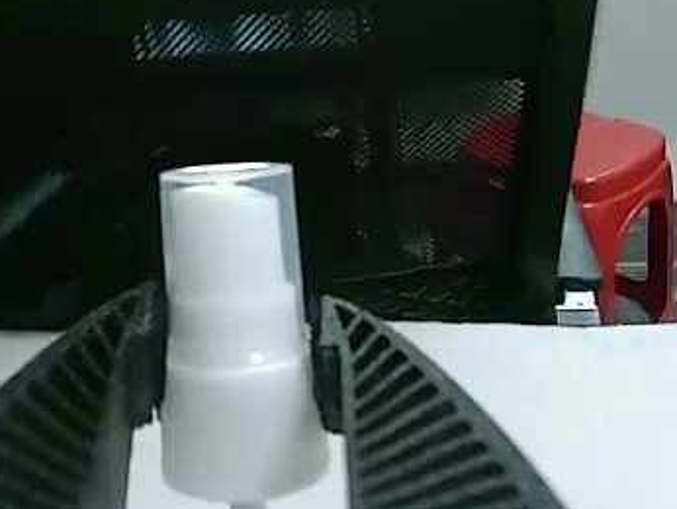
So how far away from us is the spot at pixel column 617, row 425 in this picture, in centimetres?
39.1 cm
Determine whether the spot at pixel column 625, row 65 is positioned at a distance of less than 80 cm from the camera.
nope
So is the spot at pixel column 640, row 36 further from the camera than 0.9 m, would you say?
yep
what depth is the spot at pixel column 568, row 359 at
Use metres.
0.427 m
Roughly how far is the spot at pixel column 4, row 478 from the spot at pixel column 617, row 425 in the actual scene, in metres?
0.336 m
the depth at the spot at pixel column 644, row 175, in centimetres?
130.9 cm
